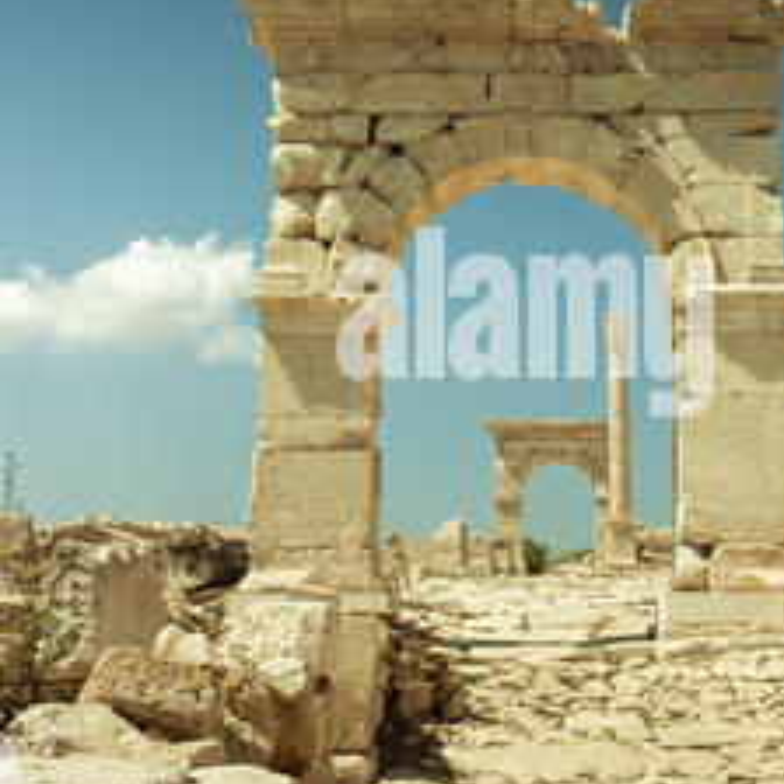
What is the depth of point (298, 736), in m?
3.721
